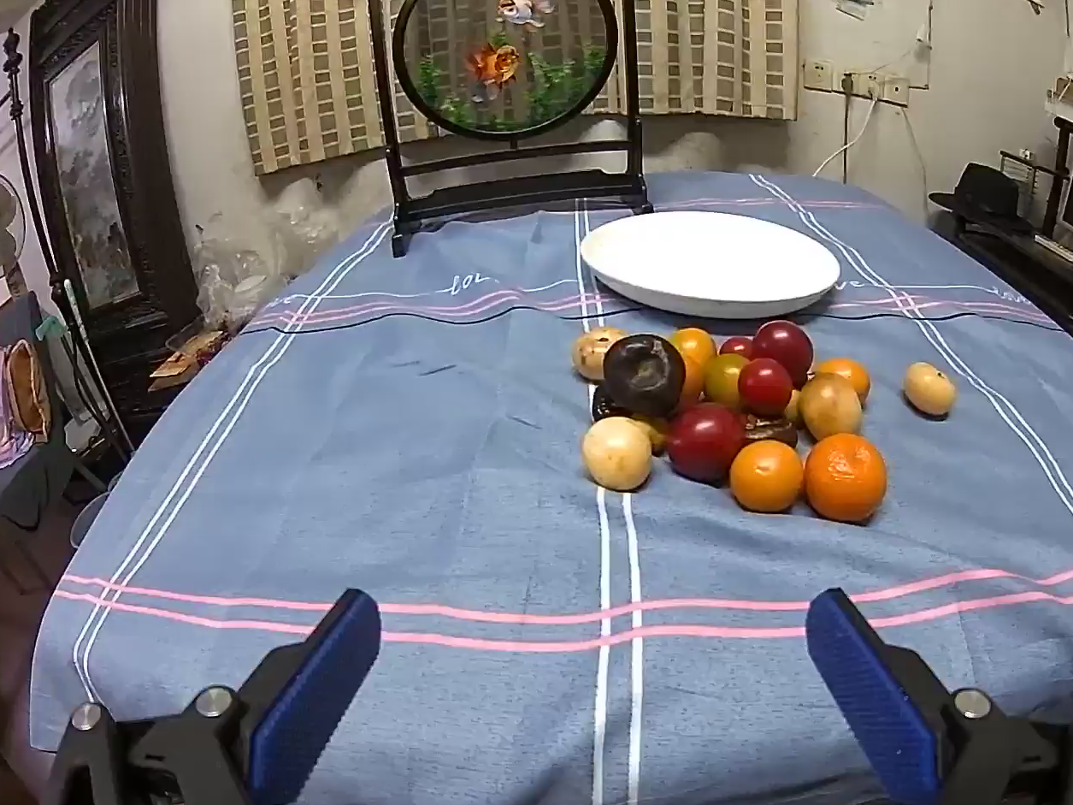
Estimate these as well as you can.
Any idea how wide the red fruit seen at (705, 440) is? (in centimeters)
3.7 centimeters
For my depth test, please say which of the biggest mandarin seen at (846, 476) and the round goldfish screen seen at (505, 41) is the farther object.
The farther one is the round goldfish screen.
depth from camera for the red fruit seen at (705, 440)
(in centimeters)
26.7 centimeters or so.
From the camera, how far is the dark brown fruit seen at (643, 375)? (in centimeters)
Roughly 28.9 centimeters.
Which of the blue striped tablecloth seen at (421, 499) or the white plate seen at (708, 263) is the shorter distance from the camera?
Going with the blue striped tablecloth.
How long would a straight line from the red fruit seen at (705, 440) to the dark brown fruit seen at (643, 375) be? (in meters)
Approximately 0.052 meters.
